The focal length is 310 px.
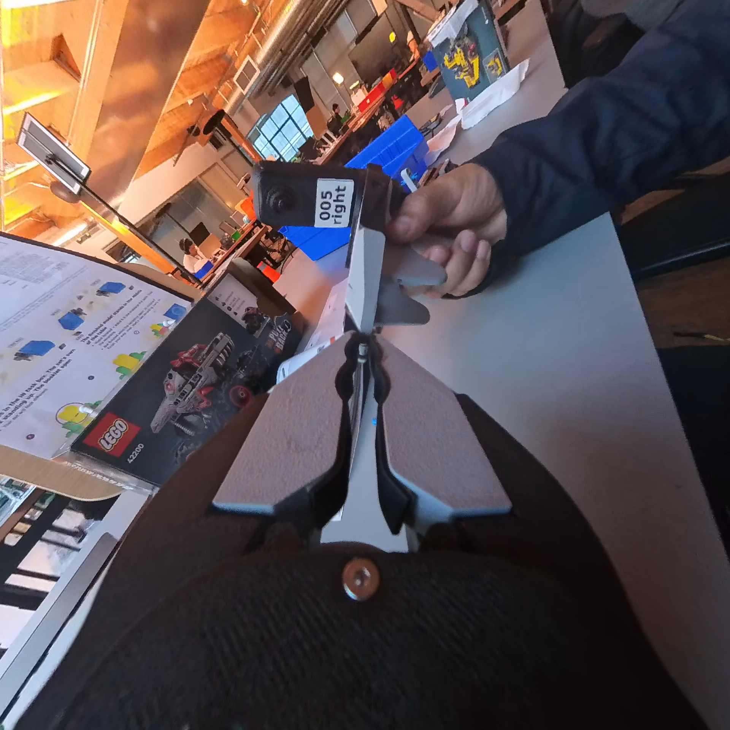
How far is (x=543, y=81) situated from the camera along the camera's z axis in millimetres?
521

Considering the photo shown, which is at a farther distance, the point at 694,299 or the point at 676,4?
the point at 694,299

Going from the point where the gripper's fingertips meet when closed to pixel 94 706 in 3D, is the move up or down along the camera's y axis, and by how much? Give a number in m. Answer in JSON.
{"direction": "down", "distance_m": 0.057}

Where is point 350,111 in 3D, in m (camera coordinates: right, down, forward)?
(-0.222, -3.941, 4.763)

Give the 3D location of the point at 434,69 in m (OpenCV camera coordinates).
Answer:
(0.492, -2.080, 2.158)

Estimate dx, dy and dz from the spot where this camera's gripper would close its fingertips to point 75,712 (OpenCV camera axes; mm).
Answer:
(-36, 58, -114)

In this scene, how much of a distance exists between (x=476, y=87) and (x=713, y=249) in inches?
27.90

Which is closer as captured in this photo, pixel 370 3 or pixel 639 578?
pixel 639 578

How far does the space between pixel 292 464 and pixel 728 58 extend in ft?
1.119

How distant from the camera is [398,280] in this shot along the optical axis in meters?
0.176

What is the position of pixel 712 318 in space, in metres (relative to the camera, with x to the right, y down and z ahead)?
(0.898, -0.120, 0.792)

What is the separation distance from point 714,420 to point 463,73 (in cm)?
83.7

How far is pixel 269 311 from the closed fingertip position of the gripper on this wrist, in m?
0.327

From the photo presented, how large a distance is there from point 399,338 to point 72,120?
6.148m

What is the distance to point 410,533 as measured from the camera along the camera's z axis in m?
0.159

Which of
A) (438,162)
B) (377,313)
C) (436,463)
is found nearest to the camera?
(436,463)

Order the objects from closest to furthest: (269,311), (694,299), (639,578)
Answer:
(639,578)
(269,311)
(694,299)

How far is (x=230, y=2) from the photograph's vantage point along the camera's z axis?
14.822 feet

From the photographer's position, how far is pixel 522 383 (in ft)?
0.623

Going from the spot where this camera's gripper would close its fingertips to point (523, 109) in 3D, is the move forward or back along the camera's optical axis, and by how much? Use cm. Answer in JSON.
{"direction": "forward", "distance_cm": 34.1}

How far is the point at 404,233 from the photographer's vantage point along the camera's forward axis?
19.6 cm

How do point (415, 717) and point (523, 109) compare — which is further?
point (523, 109)

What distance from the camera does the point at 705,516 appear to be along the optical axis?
11.1cm

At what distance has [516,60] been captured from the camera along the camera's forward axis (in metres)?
0.731

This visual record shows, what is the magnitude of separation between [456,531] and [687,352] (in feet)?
1.200

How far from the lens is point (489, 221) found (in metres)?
0.233

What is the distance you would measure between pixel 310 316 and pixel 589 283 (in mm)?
394
